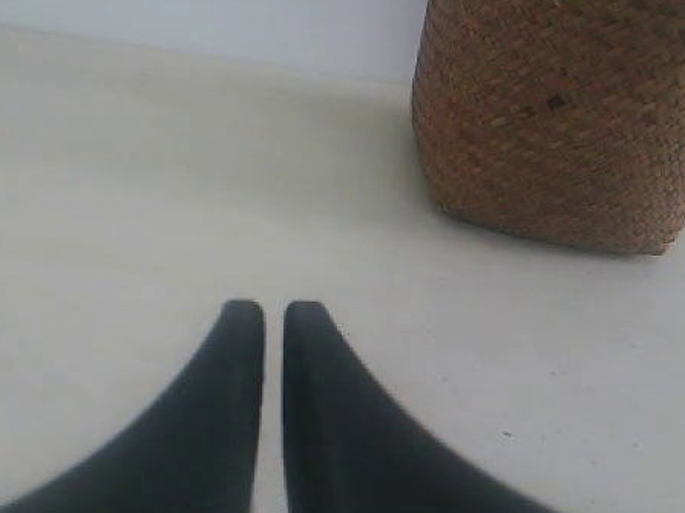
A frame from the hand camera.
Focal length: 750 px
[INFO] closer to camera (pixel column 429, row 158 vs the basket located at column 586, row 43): the basket located at column 586, row 43
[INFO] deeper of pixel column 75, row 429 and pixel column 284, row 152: pixel column 284, row 152
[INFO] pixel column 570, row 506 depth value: 350 mm
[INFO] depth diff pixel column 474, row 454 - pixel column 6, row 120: -157 mm
